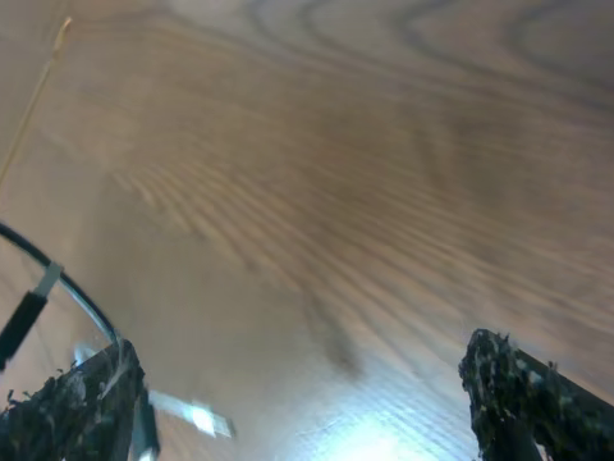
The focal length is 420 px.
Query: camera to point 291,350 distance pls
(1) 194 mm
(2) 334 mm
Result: 2
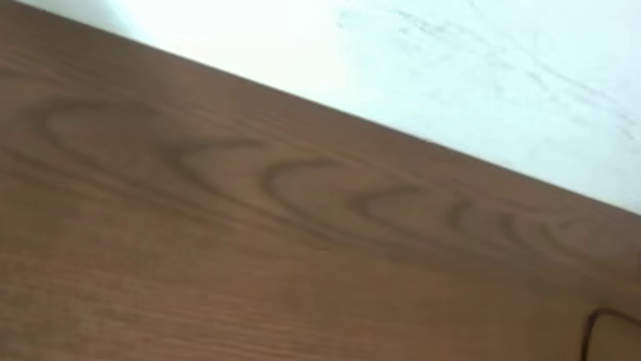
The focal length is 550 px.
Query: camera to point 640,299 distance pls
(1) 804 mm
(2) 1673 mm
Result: 1
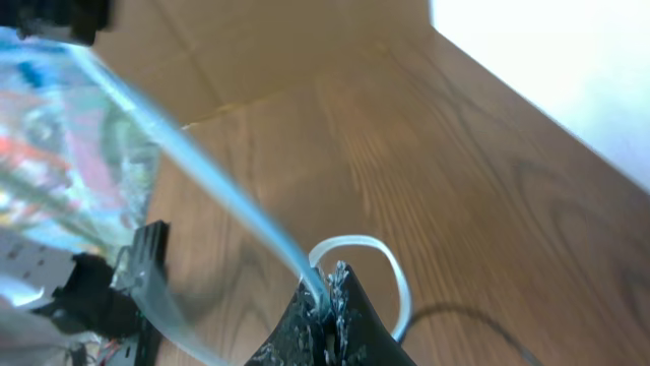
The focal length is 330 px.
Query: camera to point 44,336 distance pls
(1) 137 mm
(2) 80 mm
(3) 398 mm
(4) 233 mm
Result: 3
